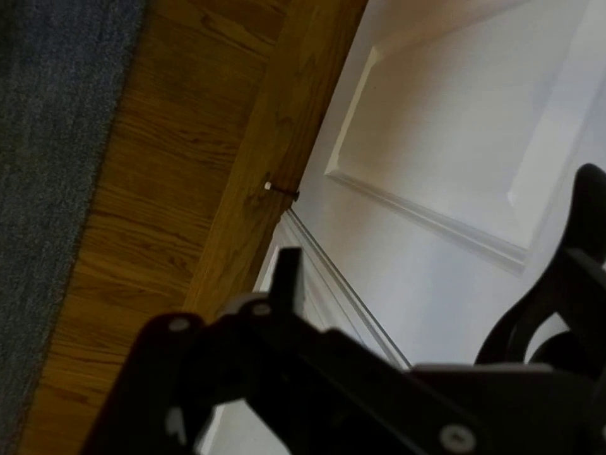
Query: the depth at the spot at pixel 434,287?
Result: 37.5 centimeters.
Query: Say the depth of the spot at pixel 315,92.
Result: Roughly 108.2 centimeters.
Query: From the camera's point of view, which is nearer: the spot at pixel 292,81 or the spot at pixel 408,117?
Result: The spot at pixel 408,117, I think.
Query: I need to know: is the spot at pixel 235,224 over 200 centimeters from the camera? Write 1 for yes and 0 for no.
Result: 0
Query: So how far away from us is the spot at pixel 15,381 in this picture?
Result: Close to 109.3 centimeters.
Query: What's the camera's distance to the spot at pixel 220,128?
Result: Estimated at 106.2 centimeters.
Query: Straight-line distance, the spot at pixel 408,117 to the spot at pixel 220,128?
Result: Estimated: 59.3 centimeters.
